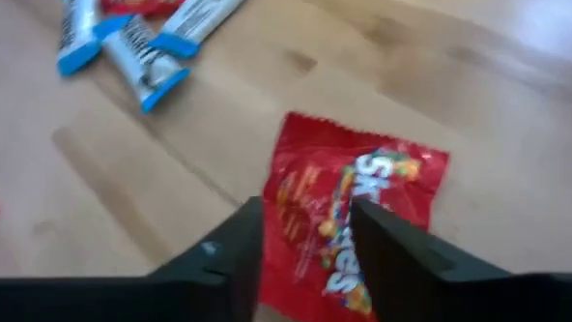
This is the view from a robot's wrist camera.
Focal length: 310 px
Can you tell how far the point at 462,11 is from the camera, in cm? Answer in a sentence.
The point at 462,11 lies at roughly 16.2 cm from the camera.
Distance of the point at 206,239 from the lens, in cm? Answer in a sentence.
The point at 206,239 has a depth from the camera of 7.3 cm.
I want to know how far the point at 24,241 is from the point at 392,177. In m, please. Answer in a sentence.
The point at 392,177 lies at a distance from the point at 24,241 of about 0.192 m.
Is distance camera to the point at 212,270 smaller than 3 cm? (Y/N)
N
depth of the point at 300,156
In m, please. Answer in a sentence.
Looking through the camera, the point at 300,156 is about 0.145 m away.
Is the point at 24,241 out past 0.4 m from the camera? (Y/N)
N
